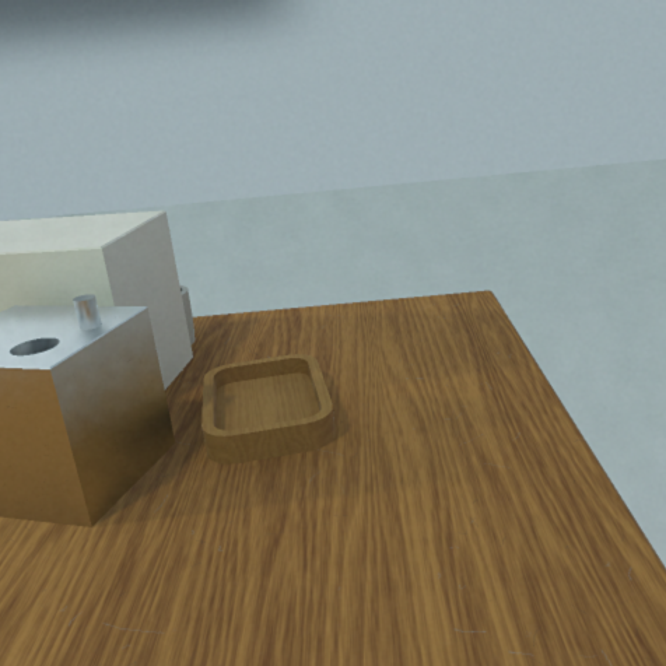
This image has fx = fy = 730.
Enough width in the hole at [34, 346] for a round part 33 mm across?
nope
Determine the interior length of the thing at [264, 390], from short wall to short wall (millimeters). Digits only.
65
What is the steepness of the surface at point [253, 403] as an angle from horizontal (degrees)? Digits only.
0
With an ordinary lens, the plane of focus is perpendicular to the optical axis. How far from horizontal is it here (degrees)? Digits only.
69
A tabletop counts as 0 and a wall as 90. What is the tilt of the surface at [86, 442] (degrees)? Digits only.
90
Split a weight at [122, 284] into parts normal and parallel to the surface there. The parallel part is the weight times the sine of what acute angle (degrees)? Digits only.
90
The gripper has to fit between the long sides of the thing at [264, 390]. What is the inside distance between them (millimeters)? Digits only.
45
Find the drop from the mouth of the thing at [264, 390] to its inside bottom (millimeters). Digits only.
8
